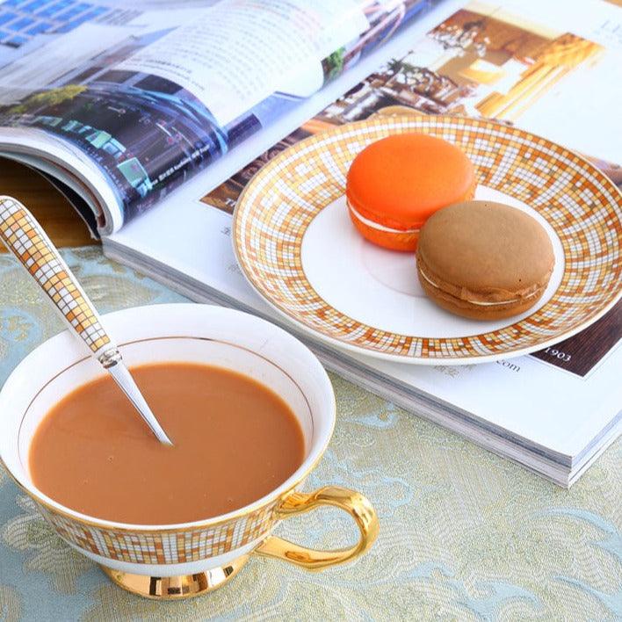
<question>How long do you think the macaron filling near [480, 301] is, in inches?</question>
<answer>Somewhere around 1.7 inches.</answer>
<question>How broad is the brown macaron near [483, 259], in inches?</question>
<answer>Looks like 1.9 inches.</answer>
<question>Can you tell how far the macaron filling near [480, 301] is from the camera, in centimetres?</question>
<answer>Somewhere near 51.4 centimetres.</answer>
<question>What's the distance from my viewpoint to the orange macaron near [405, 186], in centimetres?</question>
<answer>54.9 centimetres.</answer>
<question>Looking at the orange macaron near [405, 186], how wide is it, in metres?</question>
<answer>My estimate is 0.049 metres.</answer>
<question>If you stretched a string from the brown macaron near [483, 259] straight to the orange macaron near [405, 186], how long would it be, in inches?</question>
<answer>Approximately 2.0 inches.</answer>
